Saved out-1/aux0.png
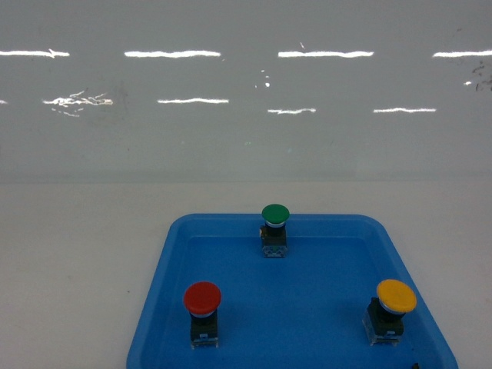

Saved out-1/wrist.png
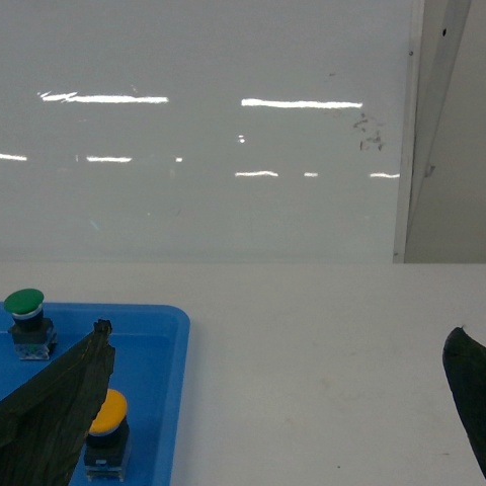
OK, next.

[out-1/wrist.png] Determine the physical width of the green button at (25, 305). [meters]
0.038
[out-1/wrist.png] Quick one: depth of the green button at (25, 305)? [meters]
0.412
